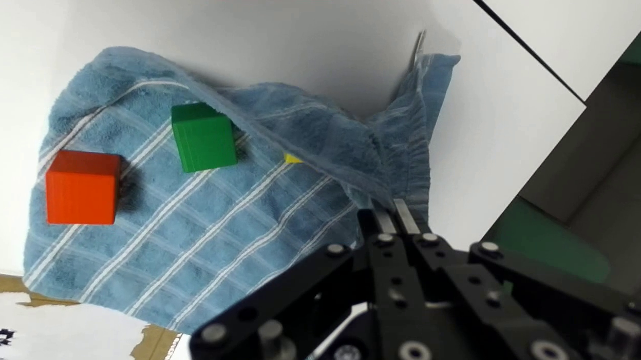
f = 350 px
- What's the camera depth reading for point <288, 68>?
- 357 millimetres.
- What's the depth of point <562, 65> in this frame?
- 477 millimetres.
- Let me know the depth of point <144, 118>.
- 331 millimetres.
- As seen in the photo, which lies farther from the camera: point <626, 27> or point <36, 196>?
- Point <626, 27>.
- From where this photo was taken, how far away is point <188, 308>?
- 457 millimetres.
- Point <437, 144> is how far from the camera?
- 472 millimetres.
- How far would I have to move to get from point <288, 68> to point <562, 65> in a straight line?
- 381 millimetres.
